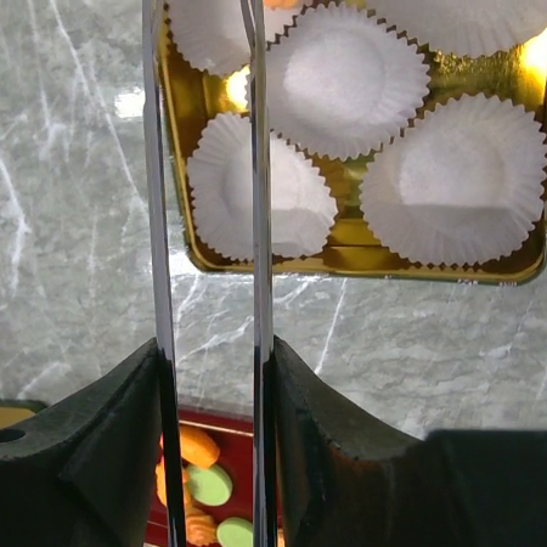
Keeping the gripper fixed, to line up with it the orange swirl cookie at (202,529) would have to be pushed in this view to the right.
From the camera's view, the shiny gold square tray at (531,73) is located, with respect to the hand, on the right.
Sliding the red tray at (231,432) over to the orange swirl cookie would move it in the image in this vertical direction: down.
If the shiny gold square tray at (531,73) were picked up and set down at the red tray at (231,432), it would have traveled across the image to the left.
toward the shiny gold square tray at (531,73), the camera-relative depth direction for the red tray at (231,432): closer
